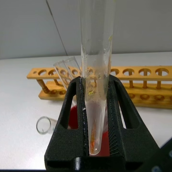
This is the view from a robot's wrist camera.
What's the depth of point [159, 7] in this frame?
About 39.7cm

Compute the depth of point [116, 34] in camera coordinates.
About 48.5cm

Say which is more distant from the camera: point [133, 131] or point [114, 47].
Point [114, 47]

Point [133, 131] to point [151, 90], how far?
About 27.7cm

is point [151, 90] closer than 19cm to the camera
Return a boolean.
False

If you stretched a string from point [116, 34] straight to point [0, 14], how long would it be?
About 42.6cm

